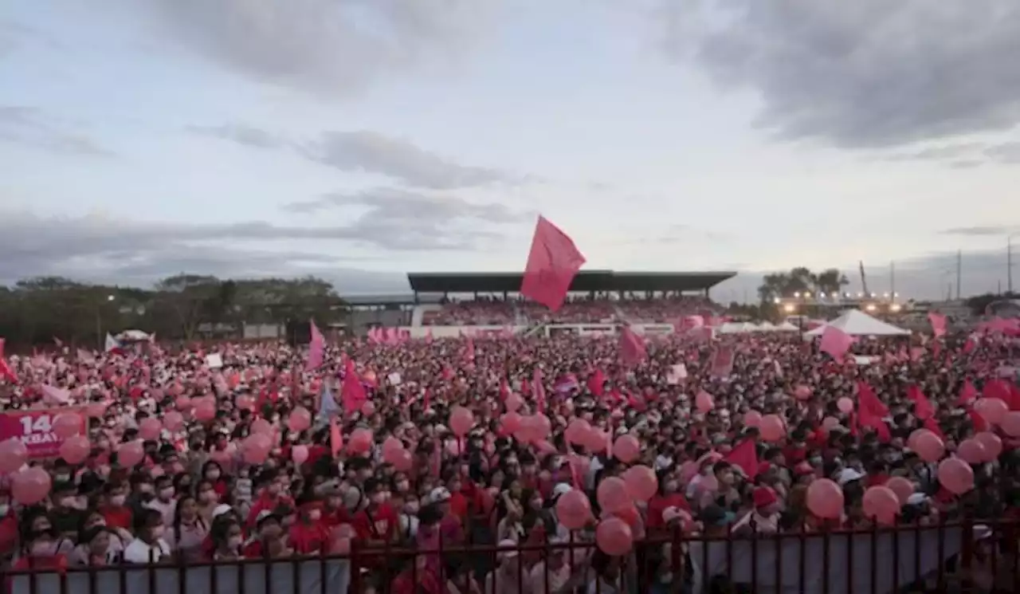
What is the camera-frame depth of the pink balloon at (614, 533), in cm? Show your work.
Edges: (615, 516), (615, 556)
Real span across the view ≈ 21.5 cm
Span in pixels = 556 - 516 = 40 px
Focal length ≈ 790 px
Distance = focal length * real span / span in pixels = 790 * 21.5 / 40 = 424.6 cm
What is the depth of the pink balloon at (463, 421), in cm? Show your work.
Edges: (460, 405), (460, 436)
Real span across the view ≈ 34.0 cm
Span in pixels = 436 - 405 = 31 px
Distance = focal length * real span / span in pixels = 790 * 34.0 / 31 = 866.5 cm
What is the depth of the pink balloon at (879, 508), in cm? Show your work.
Edges: (881, 485), (881, 525)
Real span across the view ≈ 24.0 cm
Span in pixels = 525 - 485 = 40 px
Distance = focal length * real span / span in pixels = 790 * 24.0 / 40 = 474.0 cm
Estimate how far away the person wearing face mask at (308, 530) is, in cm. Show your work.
Edges: (308, 501), (308, 554)
Real span across the view ≈ 36.0 cm
Span in pixels = 554 - 501 = 53 px
Distance = focal length * real span / span in pixels = 790 * 36.0 / 53 = 536.6 cm
